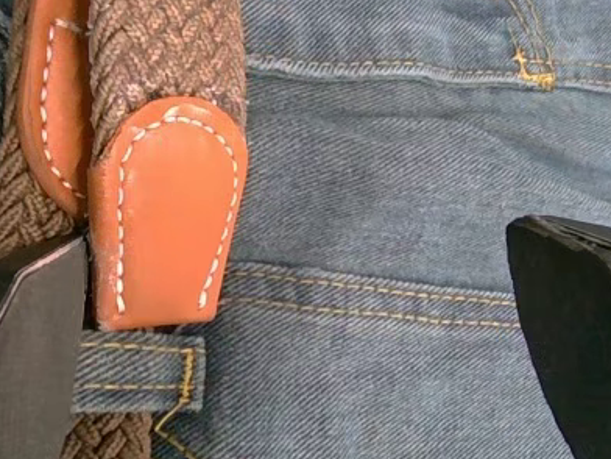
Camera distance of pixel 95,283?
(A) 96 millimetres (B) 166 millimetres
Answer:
A
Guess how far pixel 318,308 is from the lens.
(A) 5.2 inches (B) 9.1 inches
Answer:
A
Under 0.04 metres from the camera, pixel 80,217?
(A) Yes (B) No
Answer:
B
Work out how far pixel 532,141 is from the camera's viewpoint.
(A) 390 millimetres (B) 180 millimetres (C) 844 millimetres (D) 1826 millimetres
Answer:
B
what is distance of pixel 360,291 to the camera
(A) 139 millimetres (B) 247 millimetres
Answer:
A
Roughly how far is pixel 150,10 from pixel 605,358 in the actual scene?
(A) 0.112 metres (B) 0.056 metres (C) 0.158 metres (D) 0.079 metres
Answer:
D
